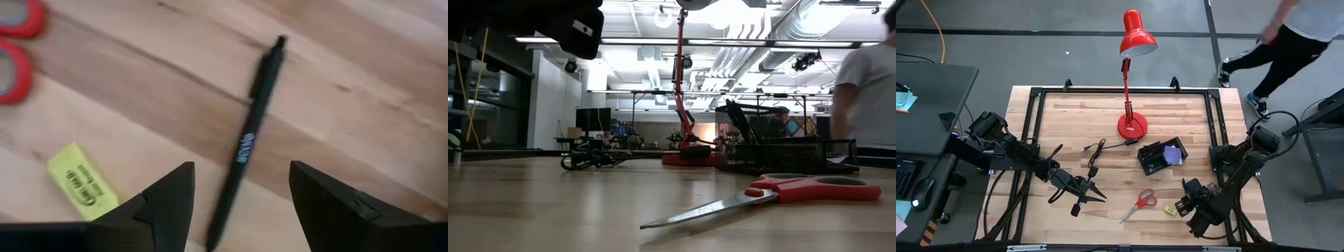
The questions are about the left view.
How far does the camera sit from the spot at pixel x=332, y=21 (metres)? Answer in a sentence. The depth is 0.16 m.
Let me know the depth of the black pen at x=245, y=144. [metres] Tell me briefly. About 0.15 m.
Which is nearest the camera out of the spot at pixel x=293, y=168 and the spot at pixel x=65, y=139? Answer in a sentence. The spot at pixel x=293, y=168 is closer to the camera.
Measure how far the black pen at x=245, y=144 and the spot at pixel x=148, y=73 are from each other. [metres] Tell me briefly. About 0.08 m.
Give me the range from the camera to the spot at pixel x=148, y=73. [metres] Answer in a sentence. The camera is 0.16 m from the spot at pixel x=148, y=73.
